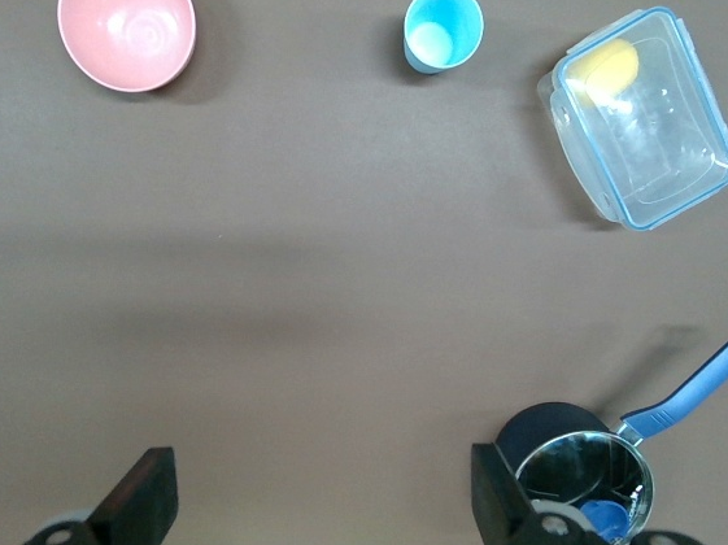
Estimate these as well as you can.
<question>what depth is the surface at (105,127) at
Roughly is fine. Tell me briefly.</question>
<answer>From the lens, the surface at (105,127) is about 559 millimeters away.</answer>
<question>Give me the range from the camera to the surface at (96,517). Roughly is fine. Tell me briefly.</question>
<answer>From the lens, the surface at (96,517) is about 115 millimeters away.</answer>
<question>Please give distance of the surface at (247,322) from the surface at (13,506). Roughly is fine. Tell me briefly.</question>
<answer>The distance of the surface at (247,322) from the surface at (13,506) is about 401 millimeters.</answer>
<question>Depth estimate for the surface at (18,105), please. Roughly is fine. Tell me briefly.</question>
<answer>In camera coordinates, the surface at (18,105) has a depth of 551 millimeters.</answer>
